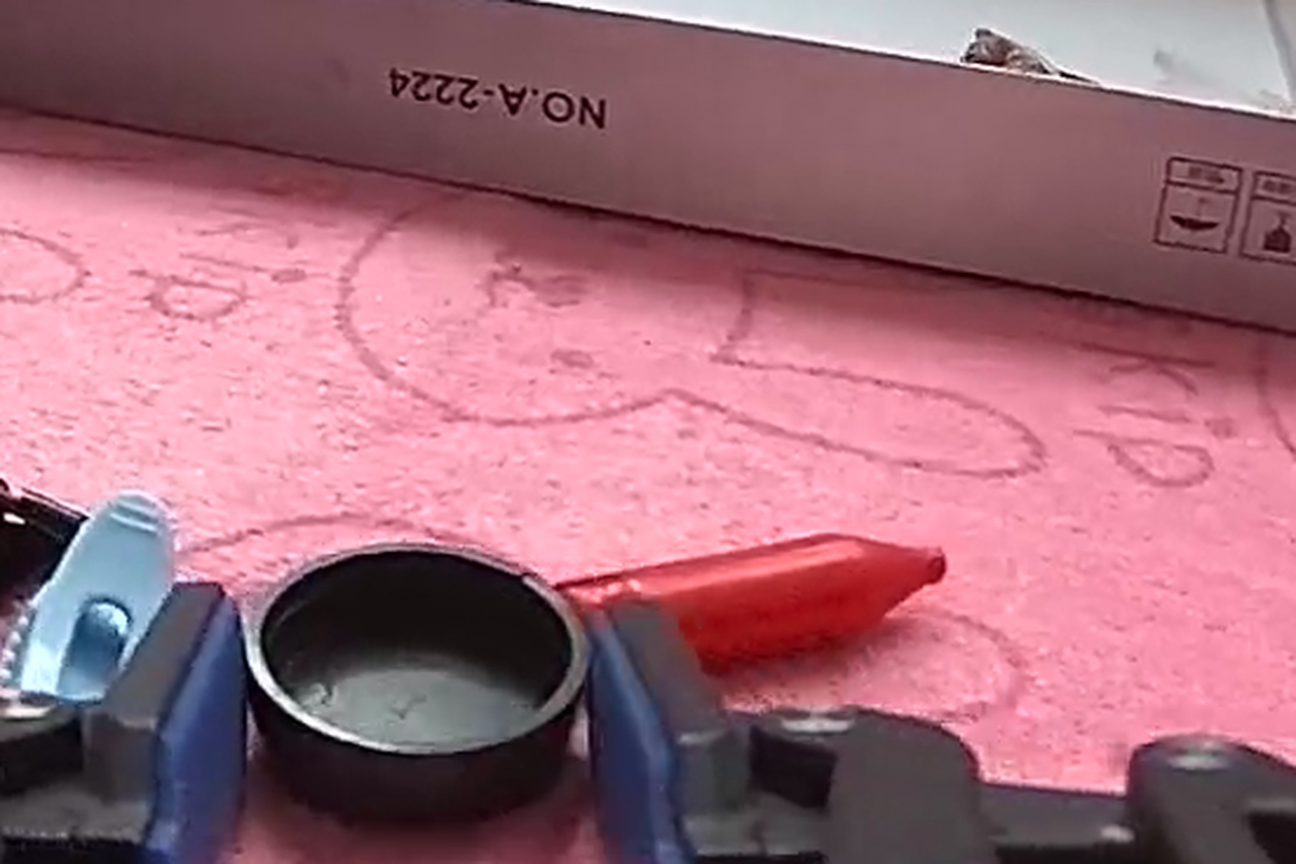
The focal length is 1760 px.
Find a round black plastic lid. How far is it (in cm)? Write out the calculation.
Position in the image: (414, 679)
Edges: (417, 545), (417, 820)
Size in the image = 820 - 545 = 275 px
Actual size: about 2.6 cm
Distance from the camera = focal length * actual size / size in the image = 1760 * 2.6 / 275 = 16.6 cm
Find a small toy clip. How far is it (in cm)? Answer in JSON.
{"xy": [76, 604], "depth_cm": 15.3}
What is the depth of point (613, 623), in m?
0.133
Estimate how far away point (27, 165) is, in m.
0.305
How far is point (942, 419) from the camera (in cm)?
23.4
